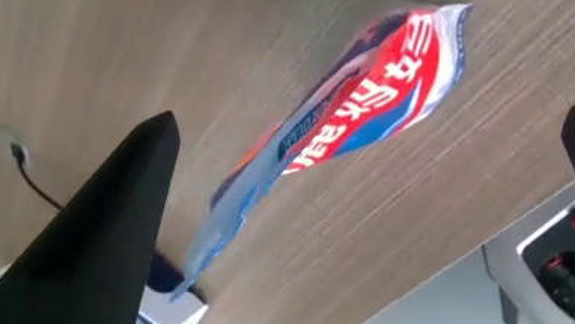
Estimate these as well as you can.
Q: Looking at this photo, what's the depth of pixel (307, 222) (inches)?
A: I'd say 14.6 in.
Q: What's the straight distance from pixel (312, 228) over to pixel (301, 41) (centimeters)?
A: It's about 14.0 cm.
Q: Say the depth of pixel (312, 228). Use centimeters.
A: Maybe 37.2 cm.
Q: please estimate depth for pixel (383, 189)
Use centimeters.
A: About 32.4 cm.
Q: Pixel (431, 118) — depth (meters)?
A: 0.286 m or so.
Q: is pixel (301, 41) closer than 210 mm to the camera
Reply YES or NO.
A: NO
